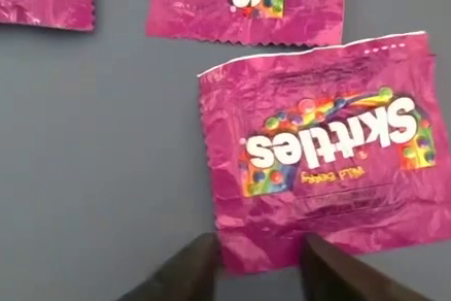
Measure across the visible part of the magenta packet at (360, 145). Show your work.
Physical size ~ 8.0 cm
Opposite edges: (210, 171), (447, 131)
Apparent size = sqrt((447 - 210)**2 + (171 - 131)**2) = 240 px
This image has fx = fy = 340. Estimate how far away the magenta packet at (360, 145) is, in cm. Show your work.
Distance from the camera = focal length * physical size / apparent size = 340 * 8.0 / 240 = 11.3 cm
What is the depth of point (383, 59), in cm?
11.4
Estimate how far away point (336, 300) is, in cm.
7.9
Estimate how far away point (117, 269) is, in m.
0.107
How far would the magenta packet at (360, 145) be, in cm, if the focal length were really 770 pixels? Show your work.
Distance from the camera = focal length * physical size / apparent size = 770 * 8.0 / 240 = 25.7 cm
